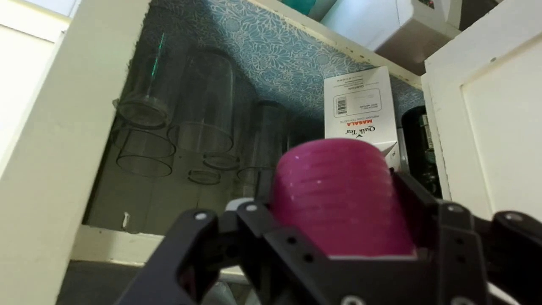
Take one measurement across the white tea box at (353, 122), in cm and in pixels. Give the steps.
Physical span ≈ 9.4 cm
Endpoints: (324, 126), (394, 117)
Span in pixels = sqrt((394 - 324)^2 + (126 - 117)^2) = 71 px
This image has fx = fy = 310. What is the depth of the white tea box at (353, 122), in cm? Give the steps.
Distance from the camera = focal length * physical span / span in pixels = 310 * 9.4 / 71 = 41.0 cm
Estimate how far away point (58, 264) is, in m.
0.174
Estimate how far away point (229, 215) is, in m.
0.124
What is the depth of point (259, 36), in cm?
41.5
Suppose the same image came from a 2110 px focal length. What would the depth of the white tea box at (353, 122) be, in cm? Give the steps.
Distance from the camera = focal length * physical span / span in pixels = 2110 * 9.4 / 71 = 279.4 cm
